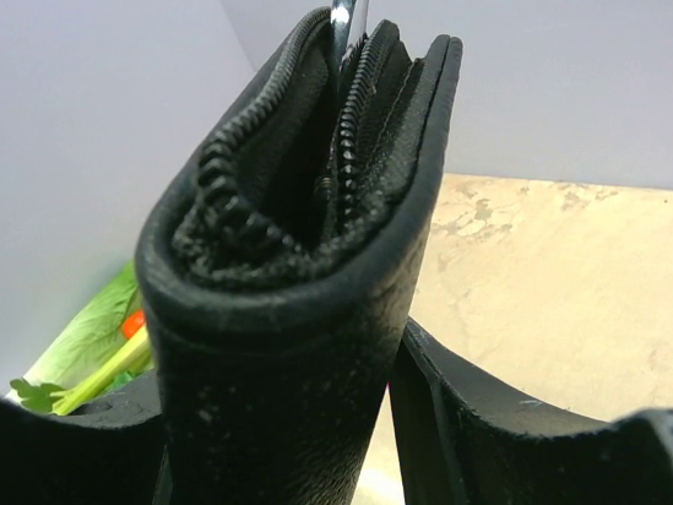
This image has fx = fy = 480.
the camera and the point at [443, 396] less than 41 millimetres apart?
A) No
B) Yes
A)
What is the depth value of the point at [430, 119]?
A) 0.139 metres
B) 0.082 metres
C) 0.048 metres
B)
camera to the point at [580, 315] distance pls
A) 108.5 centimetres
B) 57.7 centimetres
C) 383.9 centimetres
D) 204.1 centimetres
B)
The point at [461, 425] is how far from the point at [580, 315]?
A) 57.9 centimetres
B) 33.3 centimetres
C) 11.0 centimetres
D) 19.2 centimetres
A)
